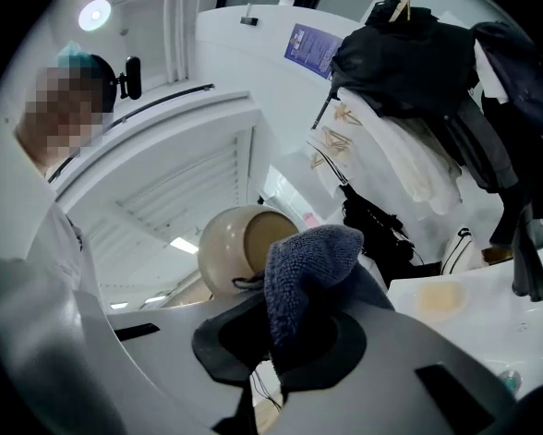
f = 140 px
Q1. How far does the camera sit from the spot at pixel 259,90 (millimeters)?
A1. 1152

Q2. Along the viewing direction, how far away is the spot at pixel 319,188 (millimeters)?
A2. 1106

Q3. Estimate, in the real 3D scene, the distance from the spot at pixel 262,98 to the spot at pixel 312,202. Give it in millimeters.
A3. 1222

